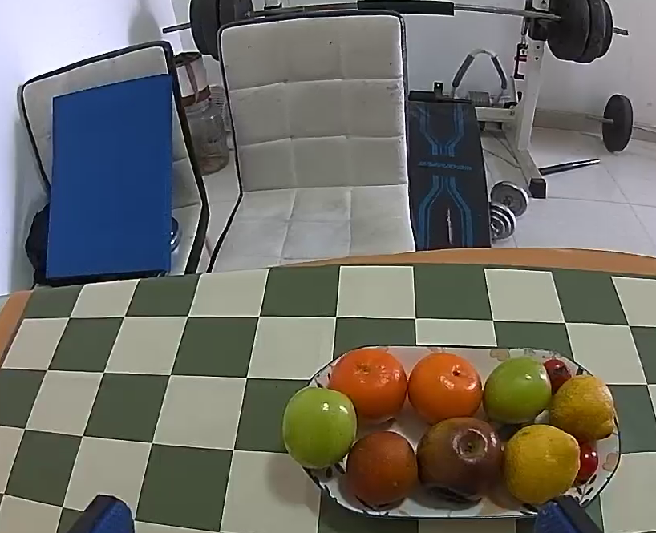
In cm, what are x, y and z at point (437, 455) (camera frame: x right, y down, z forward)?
(7.9, 13.3, 32.6)

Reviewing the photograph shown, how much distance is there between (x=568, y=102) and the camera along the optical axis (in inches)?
84.09

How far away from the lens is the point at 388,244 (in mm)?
1022

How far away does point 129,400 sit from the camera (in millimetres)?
447

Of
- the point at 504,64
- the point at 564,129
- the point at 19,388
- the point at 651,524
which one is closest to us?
the point at 651,524

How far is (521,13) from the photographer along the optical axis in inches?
61.45

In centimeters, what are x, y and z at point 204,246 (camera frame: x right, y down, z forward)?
(-28.7, -5.2, 112.8)

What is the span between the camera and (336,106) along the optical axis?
1062 mm

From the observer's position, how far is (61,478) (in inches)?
15.29

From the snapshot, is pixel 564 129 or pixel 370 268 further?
pixel 564 129

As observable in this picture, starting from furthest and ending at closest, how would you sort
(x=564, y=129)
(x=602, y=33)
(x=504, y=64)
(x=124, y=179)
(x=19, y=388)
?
1. (x=564, y=129)
2. (x=504, y=64)
3. (x=602, y=33)
4. (x=124, y=179)
5. (x=19, y=388)

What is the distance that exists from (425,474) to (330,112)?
896 millimetres

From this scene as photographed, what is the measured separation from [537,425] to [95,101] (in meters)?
1.052

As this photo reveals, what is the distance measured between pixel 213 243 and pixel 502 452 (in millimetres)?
905

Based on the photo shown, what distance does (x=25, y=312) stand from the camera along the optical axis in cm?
55.3

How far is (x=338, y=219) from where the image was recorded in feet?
3.602

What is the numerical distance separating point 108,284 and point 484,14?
1916 millimetres

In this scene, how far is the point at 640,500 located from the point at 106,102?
1143 millimetres

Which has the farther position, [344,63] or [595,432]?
[344,63]

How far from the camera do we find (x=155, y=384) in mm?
459

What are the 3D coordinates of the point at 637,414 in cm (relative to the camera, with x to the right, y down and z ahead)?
(29.9, 12.9, 38.9)

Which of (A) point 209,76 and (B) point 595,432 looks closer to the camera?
(B) point 595,432

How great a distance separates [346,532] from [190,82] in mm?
1883
